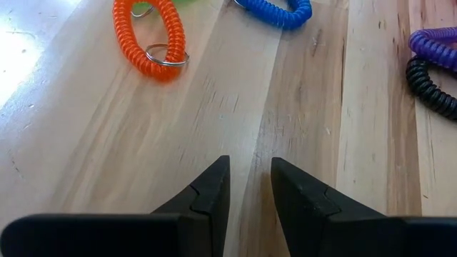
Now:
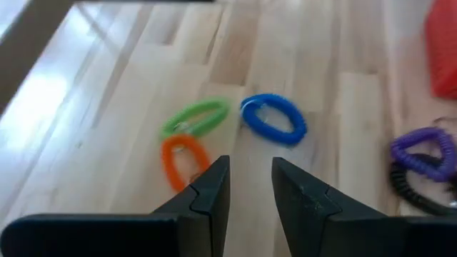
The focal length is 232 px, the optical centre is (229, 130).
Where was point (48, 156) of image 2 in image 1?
out of view
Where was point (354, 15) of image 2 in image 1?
out of view
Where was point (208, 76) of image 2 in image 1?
out of view
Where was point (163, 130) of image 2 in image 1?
out of view
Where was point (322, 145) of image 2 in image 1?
[326, 37]
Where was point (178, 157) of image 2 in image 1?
[139, 28]
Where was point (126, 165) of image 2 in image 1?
[62, 30]
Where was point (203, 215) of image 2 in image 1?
on the gripper
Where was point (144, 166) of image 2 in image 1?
[89, 34]
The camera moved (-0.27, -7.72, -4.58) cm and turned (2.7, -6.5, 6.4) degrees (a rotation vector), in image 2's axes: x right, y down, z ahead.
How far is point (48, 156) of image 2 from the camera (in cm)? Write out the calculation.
In image 1: out of view, so can't triangulate
Estimated depth ≈ 21.7 cm
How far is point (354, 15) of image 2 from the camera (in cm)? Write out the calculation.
In image 1: out of view, so can't triangulate
Estimated depth ≈ 25.3 cm
